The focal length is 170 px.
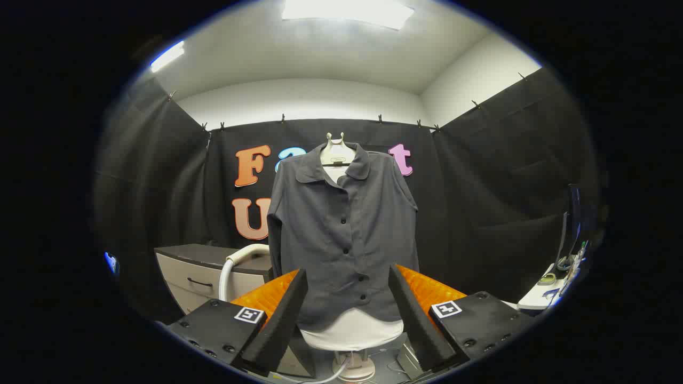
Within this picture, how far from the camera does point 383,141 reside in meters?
1.330

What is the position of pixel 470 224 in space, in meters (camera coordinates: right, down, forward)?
(0.948, 0.225, 1.072)

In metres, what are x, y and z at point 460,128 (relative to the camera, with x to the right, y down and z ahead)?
(1.012, -0.710, 1.172)

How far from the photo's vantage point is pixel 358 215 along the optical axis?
0.527 m

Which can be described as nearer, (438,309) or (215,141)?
(438,309)

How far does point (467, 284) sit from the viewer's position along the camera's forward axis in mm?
948

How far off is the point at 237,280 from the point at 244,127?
55.09 inches

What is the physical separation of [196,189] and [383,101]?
2.343 m

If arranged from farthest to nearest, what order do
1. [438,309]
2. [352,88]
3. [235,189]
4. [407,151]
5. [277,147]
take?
[352,88]
[407,151]
[277,147]
[235,189]
[438,309]

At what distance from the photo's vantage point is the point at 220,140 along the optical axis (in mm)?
1144

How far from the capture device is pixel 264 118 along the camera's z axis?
4.567 ft

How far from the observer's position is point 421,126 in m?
1.448

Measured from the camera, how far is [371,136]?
52.02 inches

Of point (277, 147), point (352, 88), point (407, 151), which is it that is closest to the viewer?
point (277, 147)

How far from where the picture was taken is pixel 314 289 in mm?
441

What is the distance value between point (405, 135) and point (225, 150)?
60.97 inches

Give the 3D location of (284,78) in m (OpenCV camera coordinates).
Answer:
(-0.822, -1.843, 1.674)

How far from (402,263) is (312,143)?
112.5cm

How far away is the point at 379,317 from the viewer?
422 mm

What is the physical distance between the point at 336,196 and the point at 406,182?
36.00 inches

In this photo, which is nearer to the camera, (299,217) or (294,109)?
(299,217)

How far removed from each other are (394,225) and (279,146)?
1092mm

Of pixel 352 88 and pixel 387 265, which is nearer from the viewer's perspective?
pixel 387 265
